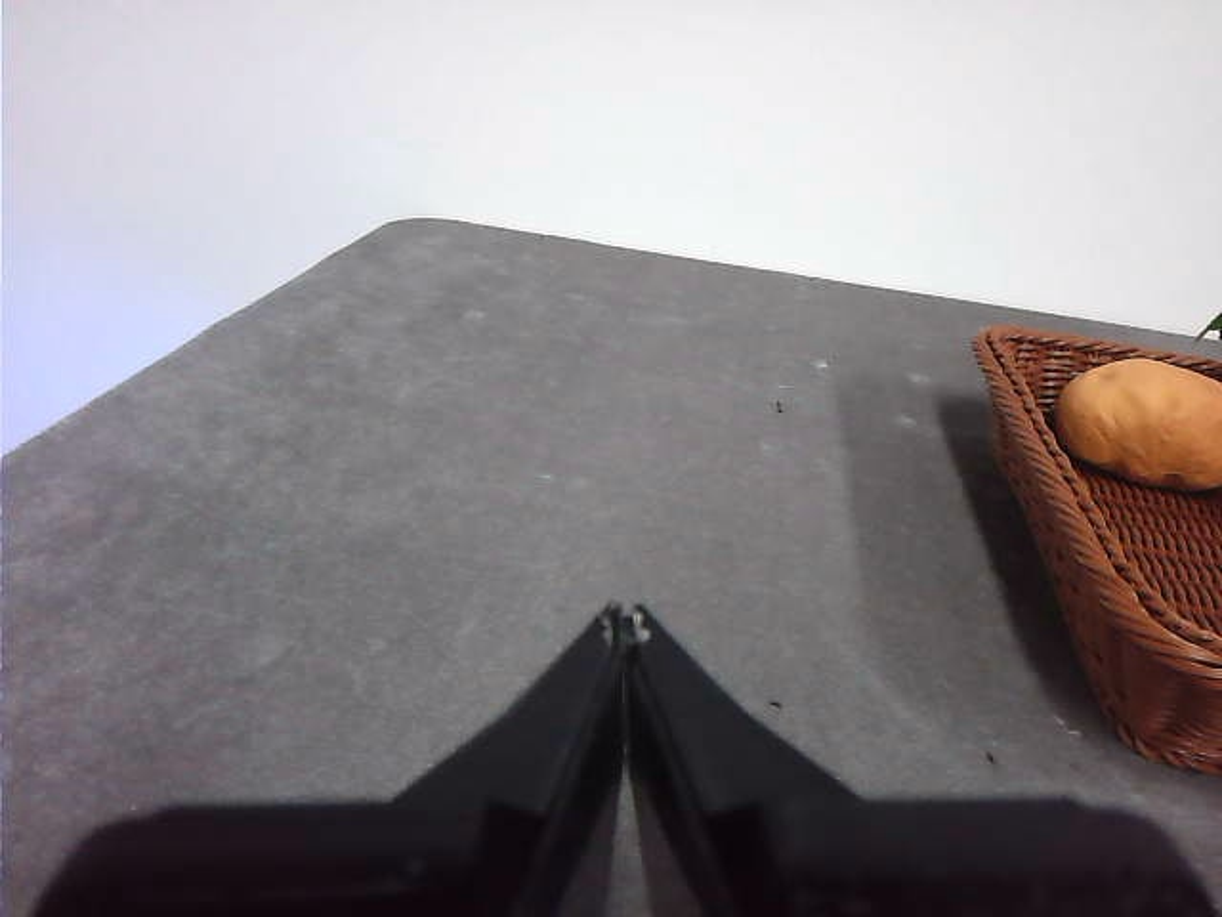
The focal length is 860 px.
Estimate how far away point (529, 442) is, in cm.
43.2
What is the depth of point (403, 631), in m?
0.306
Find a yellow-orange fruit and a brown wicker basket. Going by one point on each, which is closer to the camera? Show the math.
Yellow-orange fruit: pixel (1146, 423), depth: about 42.0 cm
Brown wicker basket: pixel (1146, 612), depth: about 26.7 cm
Compare the depths: 26.7 < 42.0
Closer: brown wicker basket
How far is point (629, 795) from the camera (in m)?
0.256
